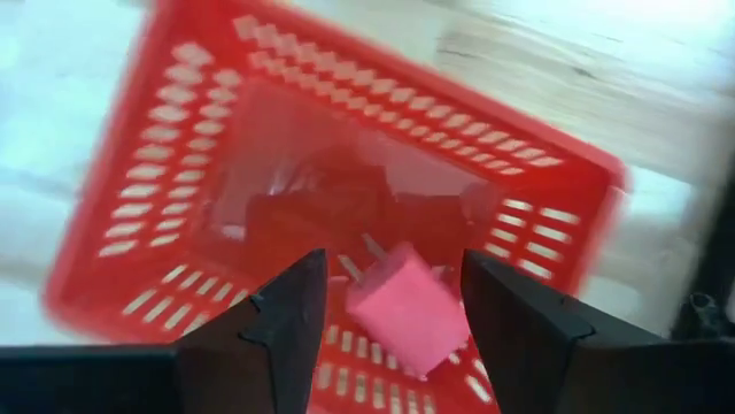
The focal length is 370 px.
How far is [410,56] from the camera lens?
0.167 metres

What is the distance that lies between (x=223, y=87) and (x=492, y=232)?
5.10 inches

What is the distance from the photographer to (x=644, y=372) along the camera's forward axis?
1.80 inches

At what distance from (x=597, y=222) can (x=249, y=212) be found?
134 mm

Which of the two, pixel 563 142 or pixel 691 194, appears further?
pixel 691 194

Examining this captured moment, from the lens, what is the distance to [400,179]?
168 mm

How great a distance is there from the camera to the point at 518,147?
13.0cm

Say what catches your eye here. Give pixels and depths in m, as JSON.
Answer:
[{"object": "pink cube", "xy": [408, 311], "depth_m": 0.139}, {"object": "red bin", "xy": [184, 173], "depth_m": 0.147}]

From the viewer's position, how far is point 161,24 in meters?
0.107

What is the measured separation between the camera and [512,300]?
0.250 feet

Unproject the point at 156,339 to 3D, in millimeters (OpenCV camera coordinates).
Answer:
(-68, 44, 121)

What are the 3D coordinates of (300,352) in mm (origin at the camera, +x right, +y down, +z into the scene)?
(-14, 31, 77)

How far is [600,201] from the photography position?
0.390 ft

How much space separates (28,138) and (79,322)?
10.2 cm

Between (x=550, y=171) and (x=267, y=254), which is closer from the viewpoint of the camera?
(x=550, y=171)

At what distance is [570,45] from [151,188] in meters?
0.186

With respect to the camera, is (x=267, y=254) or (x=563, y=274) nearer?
(x=563, y=274)

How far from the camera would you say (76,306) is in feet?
0.375
